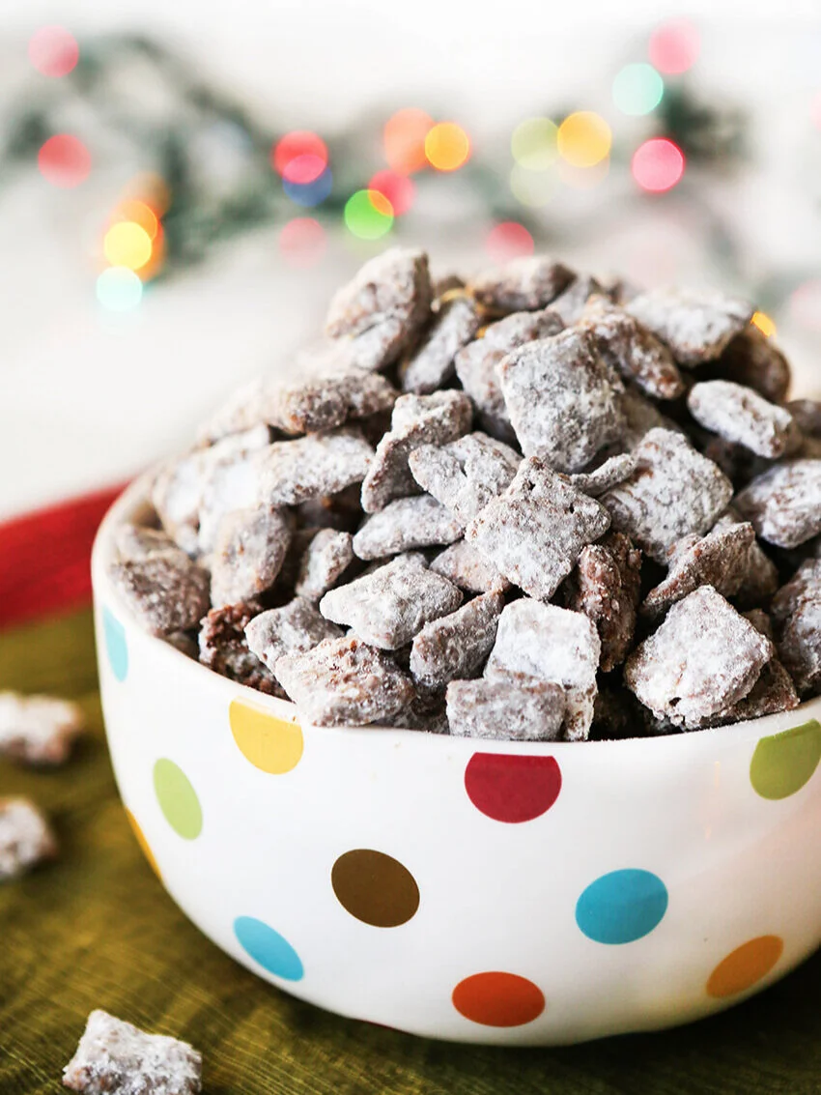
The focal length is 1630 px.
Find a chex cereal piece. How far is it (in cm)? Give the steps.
Pixel: (697, 660)
Edges: (642, 703), (748, 619)
Apparent size = sqrt((748 - 642)^2 + (703 - 619)^2) = 135 px
Actual size ≈ 2.3 cm
Depth = focal length * actual size / apparent size = 1630 * 2.3 / 135 = 27.8 cm
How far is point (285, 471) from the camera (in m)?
0.31
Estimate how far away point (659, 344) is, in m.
0.33
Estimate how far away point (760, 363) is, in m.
0.34
